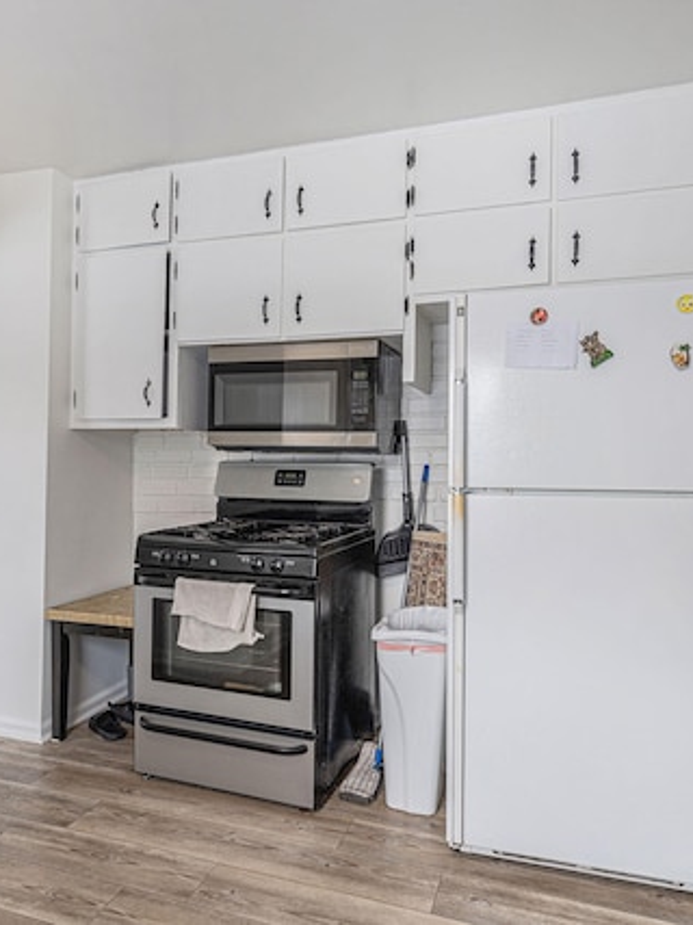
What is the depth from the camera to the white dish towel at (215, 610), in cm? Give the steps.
Edge pixels: (170, 612), (256, 611)
True size across the view ≈ 31.1 cm
Size in pixels = √((256 - 170)² + (612 - 611)²) = 86 px
Focal length ≈ 670 px
Depth = focal length × true size / size in pixels = 670 × 31.1 / 86 = 242.3 cm
